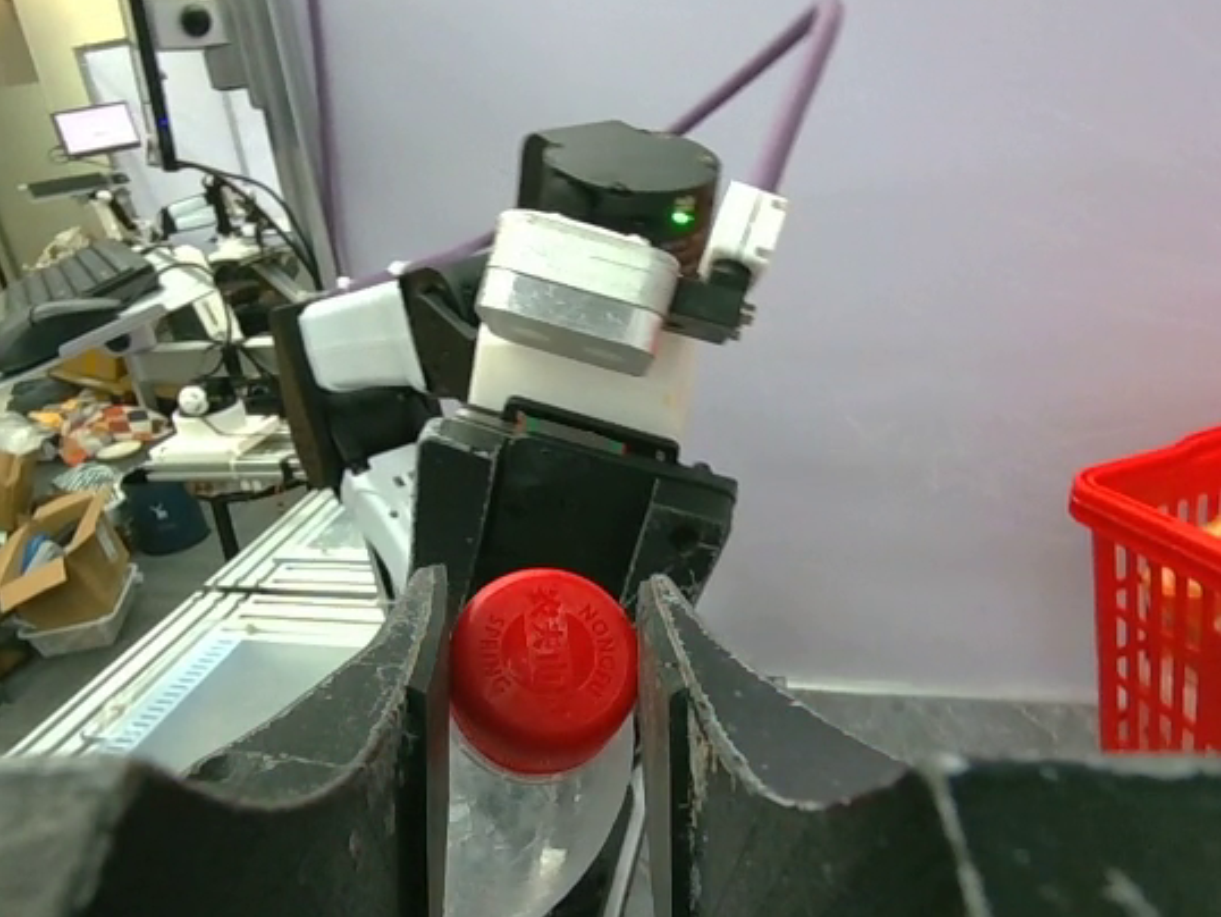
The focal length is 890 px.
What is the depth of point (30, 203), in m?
4.415
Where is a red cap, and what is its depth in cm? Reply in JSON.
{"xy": [545, 645], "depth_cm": 13.9}
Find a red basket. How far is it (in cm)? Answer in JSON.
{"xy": [1194, 616], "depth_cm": 47.2}
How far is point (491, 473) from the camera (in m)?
0.228
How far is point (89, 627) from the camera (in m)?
2.450
